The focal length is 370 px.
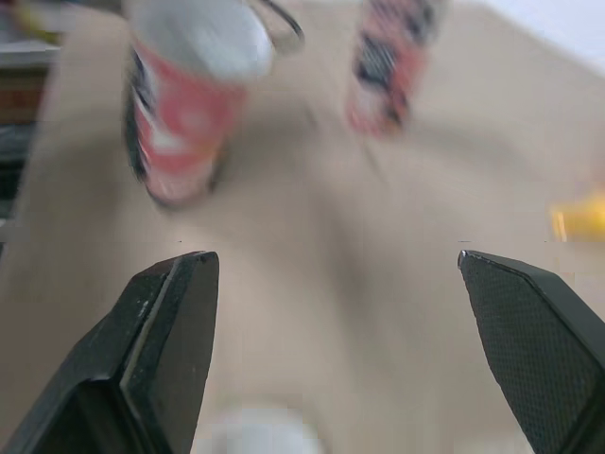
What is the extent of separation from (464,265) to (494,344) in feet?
0.078

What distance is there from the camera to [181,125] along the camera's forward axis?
221 mm

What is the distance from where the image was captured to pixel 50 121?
0.334m

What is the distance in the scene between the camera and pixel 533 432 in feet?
0.231

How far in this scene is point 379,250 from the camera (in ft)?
0.901

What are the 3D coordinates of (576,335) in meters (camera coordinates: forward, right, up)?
(0.061, 0.045, -0.018)

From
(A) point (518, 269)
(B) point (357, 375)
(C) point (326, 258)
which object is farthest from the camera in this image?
(C) point (326, 258)

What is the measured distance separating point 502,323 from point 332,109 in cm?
35.8

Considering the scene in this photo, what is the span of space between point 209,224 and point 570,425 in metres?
0.241

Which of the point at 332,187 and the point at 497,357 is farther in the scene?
the point at 332,187

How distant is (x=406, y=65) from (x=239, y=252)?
23.2 centimetres

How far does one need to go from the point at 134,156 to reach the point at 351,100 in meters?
0.232

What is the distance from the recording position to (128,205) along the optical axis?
0.274 m

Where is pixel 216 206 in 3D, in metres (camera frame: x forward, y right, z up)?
(0.284, -0.067, 0.017)

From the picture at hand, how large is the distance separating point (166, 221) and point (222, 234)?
4.2cm

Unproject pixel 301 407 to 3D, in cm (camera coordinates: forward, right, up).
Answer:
(19.1, -0.2, -9.3)

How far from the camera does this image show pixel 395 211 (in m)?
0.309

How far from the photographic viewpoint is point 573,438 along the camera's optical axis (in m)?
0.061

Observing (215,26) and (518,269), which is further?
(215,26)

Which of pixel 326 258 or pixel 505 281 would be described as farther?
pixel 326 258

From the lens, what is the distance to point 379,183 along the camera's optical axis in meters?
0.331

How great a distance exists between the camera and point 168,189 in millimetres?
271

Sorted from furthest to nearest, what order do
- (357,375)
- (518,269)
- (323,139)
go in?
(323,139)
(357,375)
(518,269)
